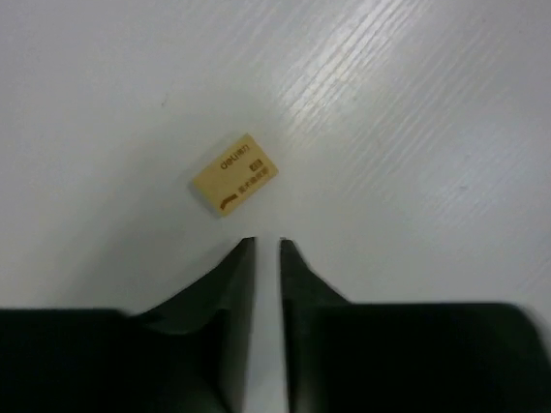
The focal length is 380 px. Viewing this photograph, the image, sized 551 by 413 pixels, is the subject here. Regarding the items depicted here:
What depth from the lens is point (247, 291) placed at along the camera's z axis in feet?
0.417

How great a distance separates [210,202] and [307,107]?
2.39 inches

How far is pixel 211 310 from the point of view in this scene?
80 millimetres

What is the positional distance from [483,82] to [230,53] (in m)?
0.116

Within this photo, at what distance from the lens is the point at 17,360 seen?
0.105 ft

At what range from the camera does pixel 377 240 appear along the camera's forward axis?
184 millimetres

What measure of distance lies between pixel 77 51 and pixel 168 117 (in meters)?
0.046

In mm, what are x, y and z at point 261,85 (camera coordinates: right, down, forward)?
(-6, -54, 167)

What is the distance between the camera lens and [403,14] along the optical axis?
164 millimetres

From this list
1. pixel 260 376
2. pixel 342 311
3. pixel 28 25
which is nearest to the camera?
pixel 342 311

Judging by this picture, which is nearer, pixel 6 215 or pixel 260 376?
pixel 6 215

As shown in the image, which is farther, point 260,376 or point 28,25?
point 260,376

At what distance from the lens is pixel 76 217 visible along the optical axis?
175mm

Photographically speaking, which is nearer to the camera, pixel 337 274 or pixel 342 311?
pixel 342 311

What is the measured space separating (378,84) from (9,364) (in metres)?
0.168

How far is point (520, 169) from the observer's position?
0.592ft

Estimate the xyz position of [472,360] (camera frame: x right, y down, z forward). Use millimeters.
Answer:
(16, 13, 31)

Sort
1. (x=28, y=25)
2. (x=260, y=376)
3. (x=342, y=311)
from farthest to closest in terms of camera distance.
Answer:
(x=260, y=376) > (x=28, y=25) > (x=342, y=311)

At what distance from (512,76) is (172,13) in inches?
6.13

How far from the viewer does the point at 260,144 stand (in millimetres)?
172

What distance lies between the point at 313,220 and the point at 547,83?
12.7 cm

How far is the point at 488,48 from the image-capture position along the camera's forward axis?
6.64 inches

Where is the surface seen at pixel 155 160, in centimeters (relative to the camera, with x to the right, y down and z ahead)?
(-5.4, -2.1, 17.1)
